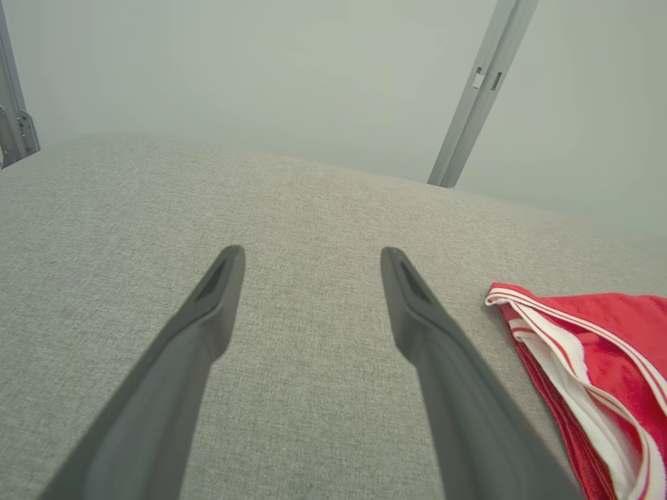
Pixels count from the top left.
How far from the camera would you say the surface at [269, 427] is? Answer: 18 cm
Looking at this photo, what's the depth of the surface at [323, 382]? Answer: 20 cm
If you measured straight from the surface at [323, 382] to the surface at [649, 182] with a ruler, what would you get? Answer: 99 cm
